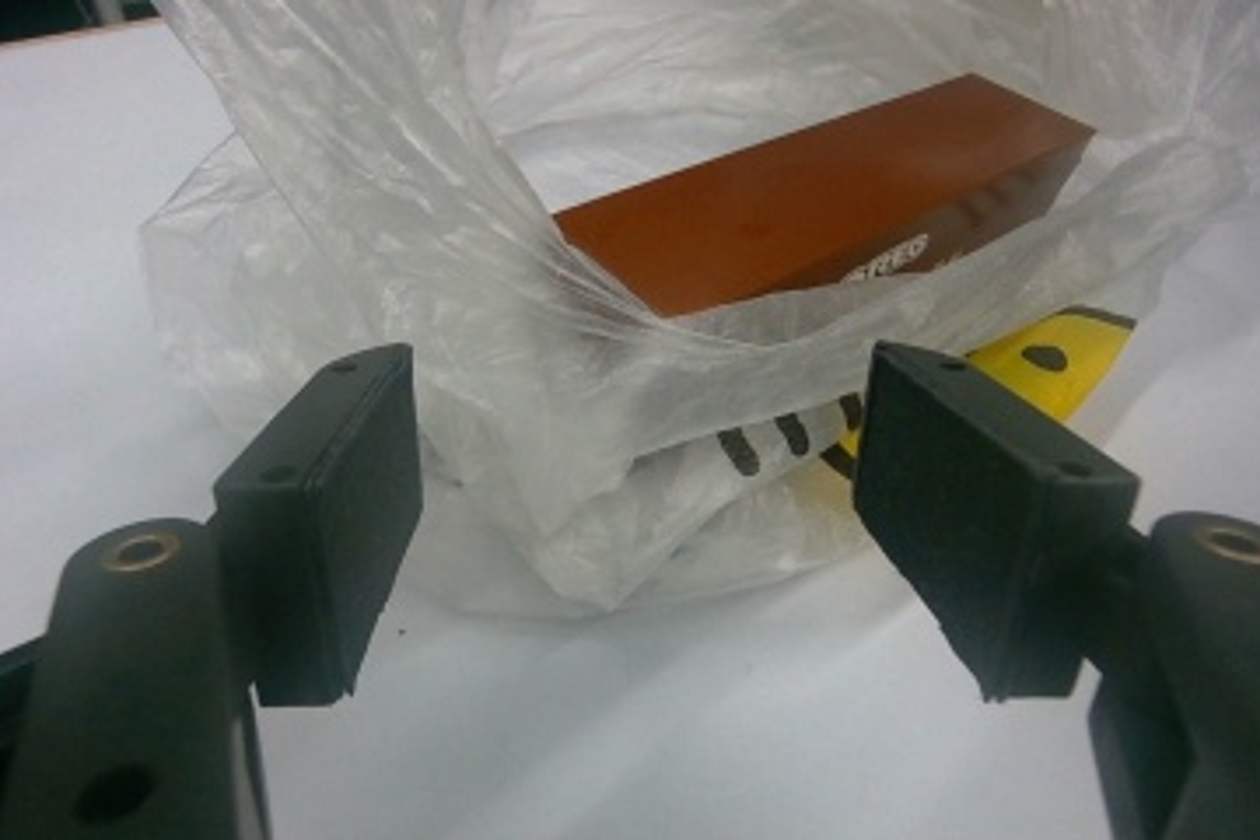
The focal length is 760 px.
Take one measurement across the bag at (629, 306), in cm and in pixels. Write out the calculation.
Actual size ≈ 28.8 cm
Endpoints: (155, 306), (1149, 306)
Size in the image = 1149 − 155 = 994 px
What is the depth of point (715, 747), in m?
0.157
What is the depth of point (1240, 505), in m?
0.215
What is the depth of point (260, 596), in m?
0.075
